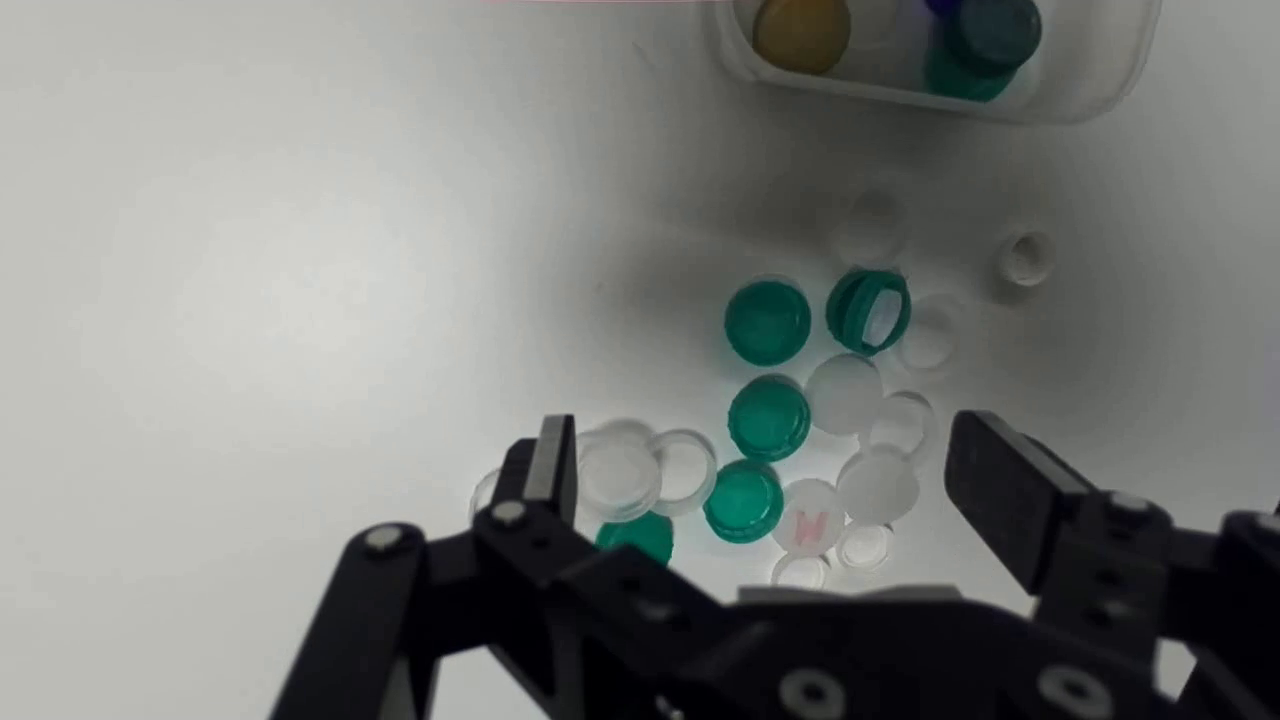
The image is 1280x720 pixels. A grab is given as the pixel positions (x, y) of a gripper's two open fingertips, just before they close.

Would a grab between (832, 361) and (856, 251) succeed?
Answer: Yes

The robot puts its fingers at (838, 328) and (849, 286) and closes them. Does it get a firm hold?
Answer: No

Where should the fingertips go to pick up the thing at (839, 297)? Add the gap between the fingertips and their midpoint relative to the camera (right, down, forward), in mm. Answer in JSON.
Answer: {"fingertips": [[846, 370], [893, 248]], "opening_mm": 62, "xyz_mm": [115, -23, 329]}

